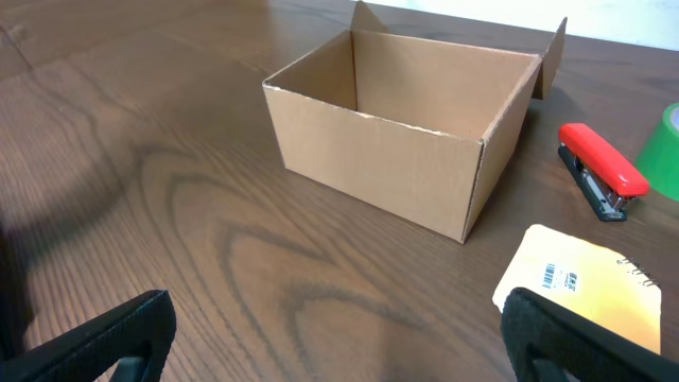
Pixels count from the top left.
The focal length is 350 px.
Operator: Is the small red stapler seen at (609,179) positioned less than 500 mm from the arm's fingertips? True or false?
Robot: True.
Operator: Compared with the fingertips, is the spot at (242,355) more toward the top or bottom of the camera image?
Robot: Bottom.
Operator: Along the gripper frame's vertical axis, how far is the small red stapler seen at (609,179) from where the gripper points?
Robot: 30 mm down.
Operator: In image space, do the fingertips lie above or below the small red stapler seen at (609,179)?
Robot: Below.
